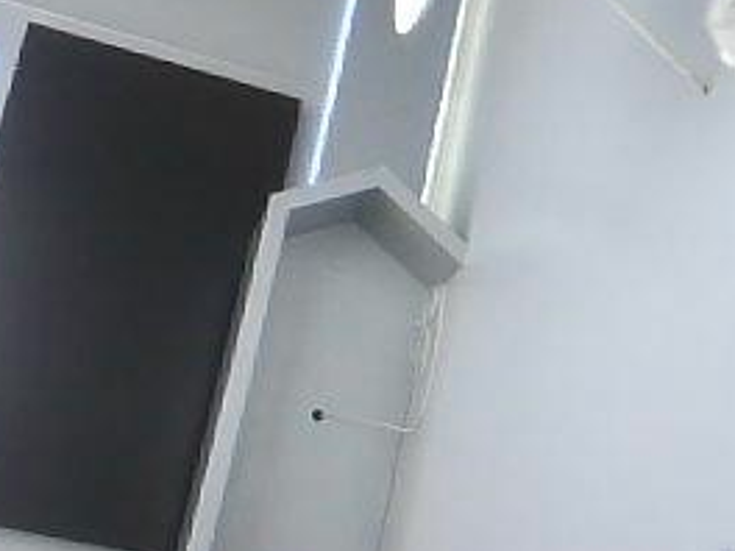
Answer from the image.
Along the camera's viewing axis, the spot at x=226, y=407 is 6.18 m out.
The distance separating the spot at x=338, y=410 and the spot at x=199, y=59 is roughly 1.98 m.
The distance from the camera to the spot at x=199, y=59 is 7.04 m.
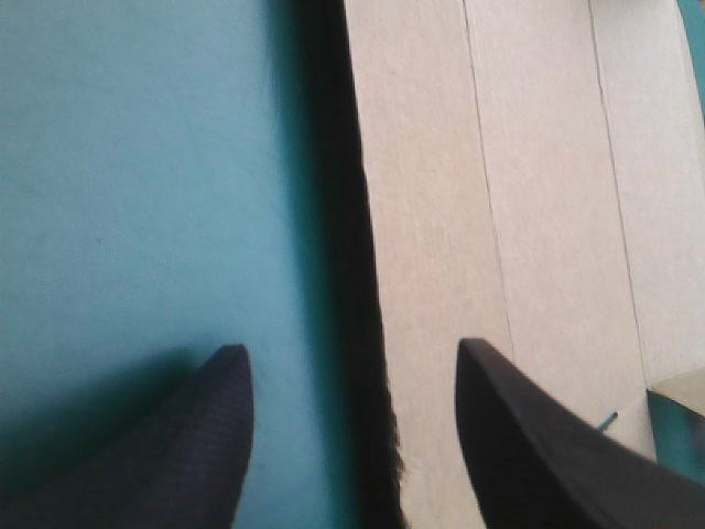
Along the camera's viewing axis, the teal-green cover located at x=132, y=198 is 0.12 m out.
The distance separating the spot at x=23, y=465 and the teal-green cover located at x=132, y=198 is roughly 0.05 m.
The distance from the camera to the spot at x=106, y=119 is 0.11 m.
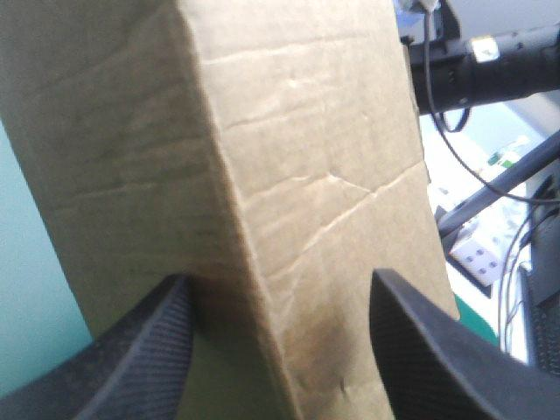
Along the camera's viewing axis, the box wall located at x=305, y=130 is 0.12 m out.
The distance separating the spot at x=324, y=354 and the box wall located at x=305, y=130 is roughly 0.06 m.
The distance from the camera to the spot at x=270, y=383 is 0.11 m.
